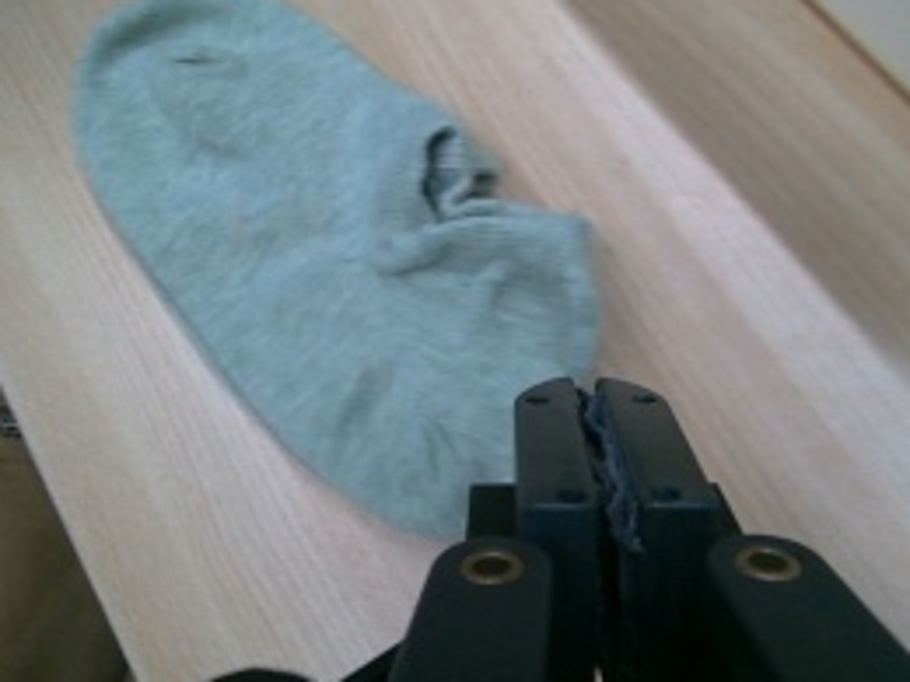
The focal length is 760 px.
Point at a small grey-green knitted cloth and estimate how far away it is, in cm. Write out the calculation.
Location: (379, 292)
Edges: (215, 364), (424, 101)
Size in the image = sqrt((424 - 215)**2 + (364 - 101)**2) = 336 px
Actual size ~ 8.1 cm
Distance = focal length * actual size / size in the image = 760 * 8.1 / 336 = 18.3 cm
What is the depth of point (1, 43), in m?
0.220
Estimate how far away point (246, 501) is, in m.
0.176
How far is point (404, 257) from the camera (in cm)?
17.4
